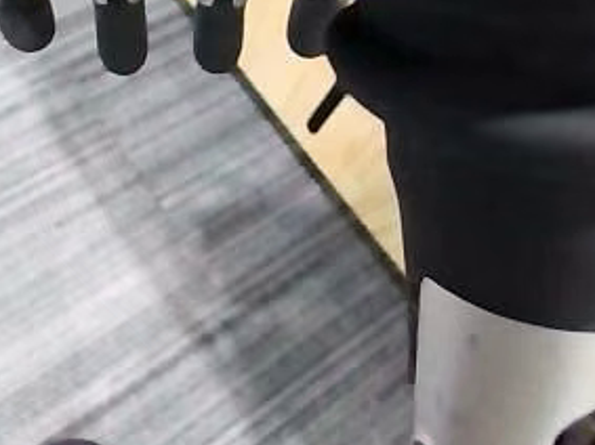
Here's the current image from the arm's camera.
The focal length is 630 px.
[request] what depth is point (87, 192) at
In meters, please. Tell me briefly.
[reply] The camera sees point (87, 192) at a depth of 0.666 m.
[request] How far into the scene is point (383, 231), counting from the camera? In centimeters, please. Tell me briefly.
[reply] The z-distance from the camera to point (383, 231) is 66.3 cm.
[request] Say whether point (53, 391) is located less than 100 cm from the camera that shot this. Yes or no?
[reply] yes
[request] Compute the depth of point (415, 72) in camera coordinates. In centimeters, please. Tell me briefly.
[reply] The camera is separated from point (415, 72) by 7.2 cm.
